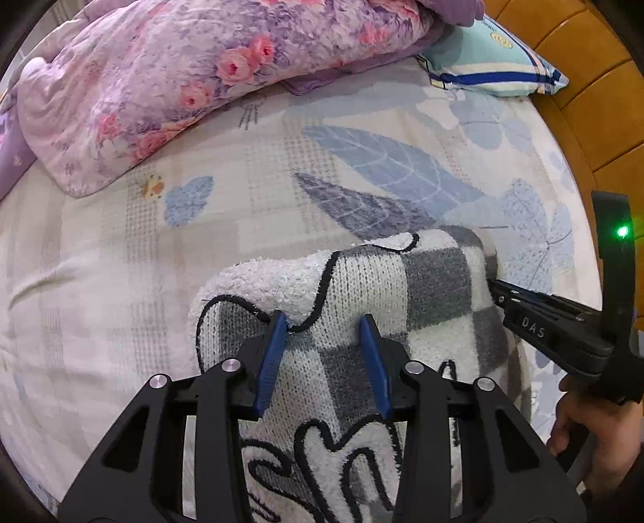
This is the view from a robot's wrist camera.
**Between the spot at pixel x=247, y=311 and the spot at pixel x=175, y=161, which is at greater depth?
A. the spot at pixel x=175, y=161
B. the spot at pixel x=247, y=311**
A

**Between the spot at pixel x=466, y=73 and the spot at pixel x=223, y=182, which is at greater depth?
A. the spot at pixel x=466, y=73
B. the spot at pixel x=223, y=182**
A

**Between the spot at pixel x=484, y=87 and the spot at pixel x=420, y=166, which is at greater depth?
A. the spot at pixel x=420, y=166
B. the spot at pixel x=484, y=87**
B

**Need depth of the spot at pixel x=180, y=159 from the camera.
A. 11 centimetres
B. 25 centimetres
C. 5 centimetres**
B

